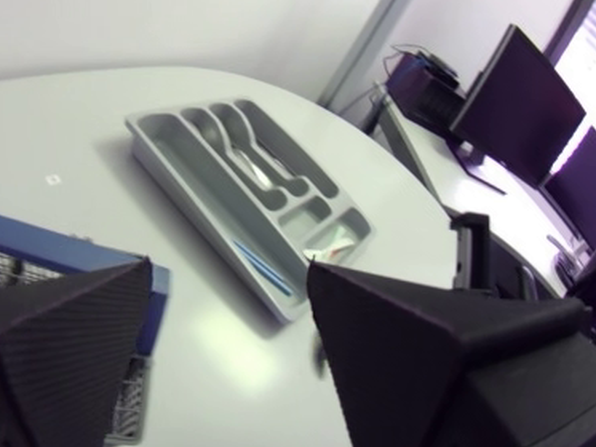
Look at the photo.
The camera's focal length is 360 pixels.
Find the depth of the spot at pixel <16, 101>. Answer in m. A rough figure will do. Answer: About 0.42 meters
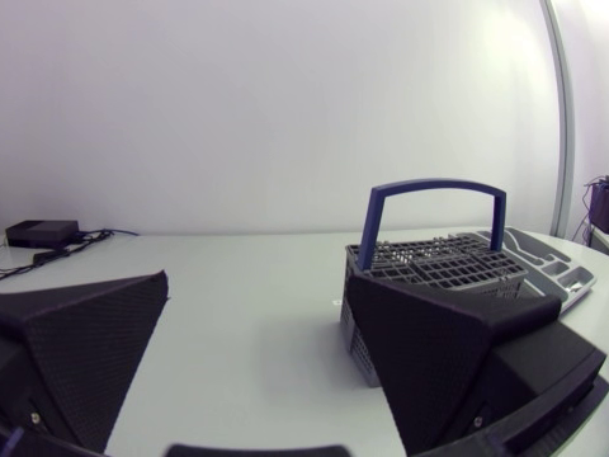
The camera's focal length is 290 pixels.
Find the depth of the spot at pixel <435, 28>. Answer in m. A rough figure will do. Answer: About 0.72 meters
